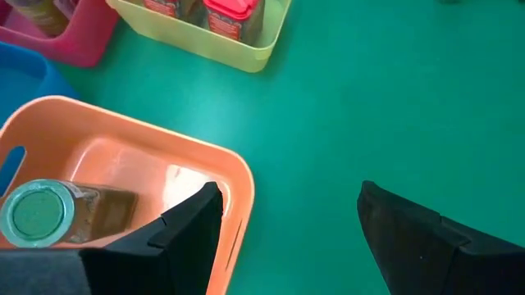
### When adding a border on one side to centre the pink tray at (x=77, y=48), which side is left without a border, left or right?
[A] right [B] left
A

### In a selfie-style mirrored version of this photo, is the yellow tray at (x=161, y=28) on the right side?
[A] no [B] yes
B

